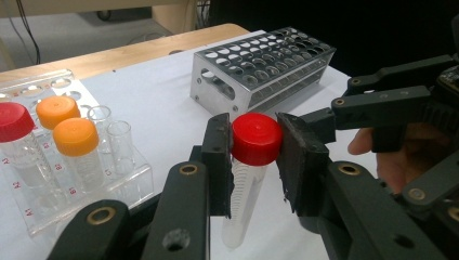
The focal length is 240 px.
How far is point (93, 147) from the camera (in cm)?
13.4
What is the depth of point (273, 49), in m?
0.362
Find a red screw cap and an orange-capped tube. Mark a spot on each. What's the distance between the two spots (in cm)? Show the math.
Red screw cap: pixel (16, 121), depth ≈ 11.9 cm
Orange-capped tube: pixel (75, 137), depth ≈ 12.5 cm
Offset across the image ≈ 2.7 cm
Depth offset = 12.5 − 11.9 = 0.6 cm
Straight-line distance = √(offset across the image² + depth offset²) = √(2.7² + 0.6²) = 2.8 cm
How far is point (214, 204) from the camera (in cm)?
7.8
